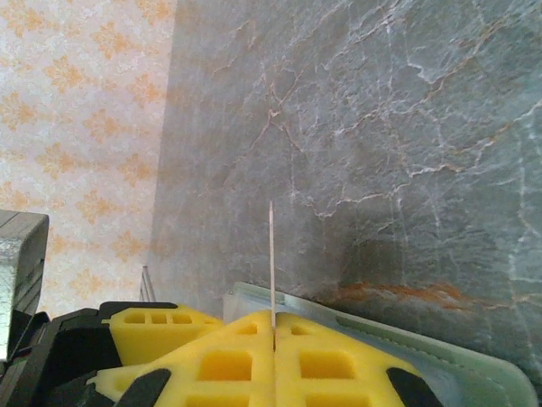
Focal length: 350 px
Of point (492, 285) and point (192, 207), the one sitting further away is point (192, 207).
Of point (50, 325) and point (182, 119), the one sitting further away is point (182, 119).
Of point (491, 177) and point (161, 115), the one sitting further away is point (161, 115).
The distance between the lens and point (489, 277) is 0.075 meters.
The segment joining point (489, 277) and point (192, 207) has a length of 0.292 meters.
